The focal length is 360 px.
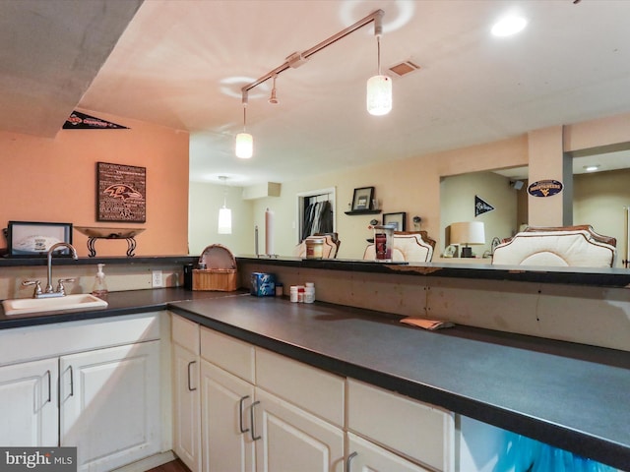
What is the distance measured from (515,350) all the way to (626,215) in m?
5.85

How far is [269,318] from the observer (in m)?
1.46

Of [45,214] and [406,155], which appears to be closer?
[45,214]

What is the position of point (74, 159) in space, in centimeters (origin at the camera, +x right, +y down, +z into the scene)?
(-197, -62, 292)

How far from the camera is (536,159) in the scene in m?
3.53

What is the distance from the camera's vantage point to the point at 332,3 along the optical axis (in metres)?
1.62

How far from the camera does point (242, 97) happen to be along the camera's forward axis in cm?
269

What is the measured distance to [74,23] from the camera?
1.13m

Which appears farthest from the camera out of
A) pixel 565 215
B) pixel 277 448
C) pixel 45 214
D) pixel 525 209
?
pixel 525 209

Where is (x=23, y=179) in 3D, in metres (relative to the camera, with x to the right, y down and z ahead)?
(-2.22, -0.43, 2.71)

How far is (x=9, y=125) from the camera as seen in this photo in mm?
2123

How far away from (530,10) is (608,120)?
217 centimetres

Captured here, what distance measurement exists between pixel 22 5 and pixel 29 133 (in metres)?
1.66

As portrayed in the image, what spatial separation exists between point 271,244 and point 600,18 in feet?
6.73

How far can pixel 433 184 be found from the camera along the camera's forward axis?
450 cm

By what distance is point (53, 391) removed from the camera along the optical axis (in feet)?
4.99

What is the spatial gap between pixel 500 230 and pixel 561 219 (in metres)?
2.72

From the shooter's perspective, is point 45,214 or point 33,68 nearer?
point 33,68

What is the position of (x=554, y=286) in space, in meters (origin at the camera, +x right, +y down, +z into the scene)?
(0.74, 0.16, 1.11)

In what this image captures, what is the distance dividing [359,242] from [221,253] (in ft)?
10.9

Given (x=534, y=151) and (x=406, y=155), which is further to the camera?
(x=406, y=155)

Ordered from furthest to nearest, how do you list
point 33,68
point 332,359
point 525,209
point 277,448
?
point 525,209 > point 33,68 > point 277,448 > point 332,359

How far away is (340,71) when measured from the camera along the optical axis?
2.29 meters
